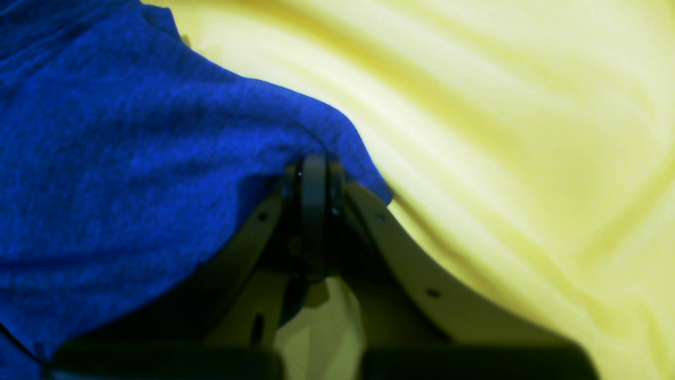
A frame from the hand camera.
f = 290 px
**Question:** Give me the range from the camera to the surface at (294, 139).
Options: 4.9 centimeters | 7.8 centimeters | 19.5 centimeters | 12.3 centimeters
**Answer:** 12.3 centimeters

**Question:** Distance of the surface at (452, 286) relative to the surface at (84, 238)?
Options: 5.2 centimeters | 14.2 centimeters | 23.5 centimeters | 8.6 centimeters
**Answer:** 14.2 centimeters

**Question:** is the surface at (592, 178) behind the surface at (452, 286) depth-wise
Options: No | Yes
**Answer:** Yes

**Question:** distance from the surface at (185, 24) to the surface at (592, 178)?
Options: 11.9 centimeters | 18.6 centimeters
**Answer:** 18.6 centimeters

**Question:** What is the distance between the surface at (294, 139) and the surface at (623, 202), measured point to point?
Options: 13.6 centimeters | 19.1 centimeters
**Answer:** 13.6 centimeters

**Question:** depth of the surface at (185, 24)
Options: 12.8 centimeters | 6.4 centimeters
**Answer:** 12.8 centimeters

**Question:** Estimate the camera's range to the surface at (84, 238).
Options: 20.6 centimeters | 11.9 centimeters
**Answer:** 11.9 centimeters

